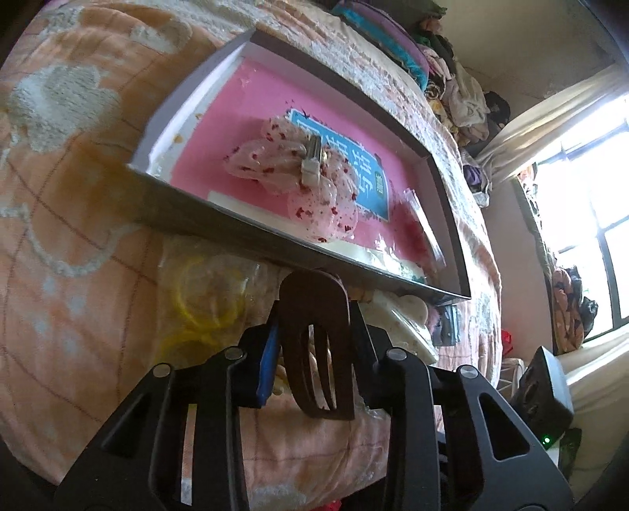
which farther the blue printed card at (354, 177) vs the brown hair clip at (319, 346) ... The blue printed card.
the spot at pixel (319, 306) → the blue printed card at (354, 177) length ... 11.6 centimetres.
lens-to-spot at pixel (419, 156) distance ... 32.4 centimetres.
the spot at pixel (198, 248) depth estimate ... 10.8 centimetres.
